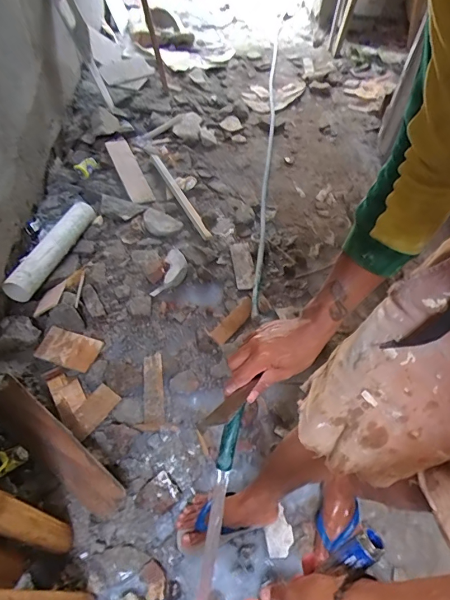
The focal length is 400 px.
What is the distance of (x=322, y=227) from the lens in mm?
1638

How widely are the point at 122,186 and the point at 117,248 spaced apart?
1.124 feet

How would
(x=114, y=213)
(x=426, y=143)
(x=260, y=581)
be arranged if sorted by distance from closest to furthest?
1. (x=426, y=143)
2. (x=260, y=581)
3. (x=114, y=213)

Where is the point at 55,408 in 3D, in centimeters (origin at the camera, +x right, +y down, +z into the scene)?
(-47.3, 30.2, 112.7)

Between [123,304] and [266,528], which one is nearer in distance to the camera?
[266,528]

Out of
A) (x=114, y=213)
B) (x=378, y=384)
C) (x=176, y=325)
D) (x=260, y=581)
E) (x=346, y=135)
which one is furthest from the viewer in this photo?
(x=346, y=135)

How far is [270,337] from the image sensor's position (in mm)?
521

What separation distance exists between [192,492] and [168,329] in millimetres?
487

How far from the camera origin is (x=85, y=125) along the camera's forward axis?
6.546 feet

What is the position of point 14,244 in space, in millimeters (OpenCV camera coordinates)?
(-737, -193, 1395)

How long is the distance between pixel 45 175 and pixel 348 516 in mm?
1607

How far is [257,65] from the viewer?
2557mm

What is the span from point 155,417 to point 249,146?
4.536ft

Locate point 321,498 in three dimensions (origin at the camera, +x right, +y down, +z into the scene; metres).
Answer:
(0.233, 0.480, 0.995)

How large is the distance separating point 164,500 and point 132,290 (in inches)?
26.69

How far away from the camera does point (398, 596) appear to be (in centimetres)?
33.2

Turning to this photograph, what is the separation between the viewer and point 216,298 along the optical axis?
4.605 feet

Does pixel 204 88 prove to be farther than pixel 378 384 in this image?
Yes

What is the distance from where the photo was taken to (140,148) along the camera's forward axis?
1.92 meters

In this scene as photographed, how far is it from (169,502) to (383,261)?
2.604 feet

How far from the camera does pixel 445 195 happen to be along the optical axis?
42.3 cm

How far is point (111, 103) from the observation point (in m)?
2.00

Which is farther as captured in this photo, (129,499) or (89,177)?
(89,177)
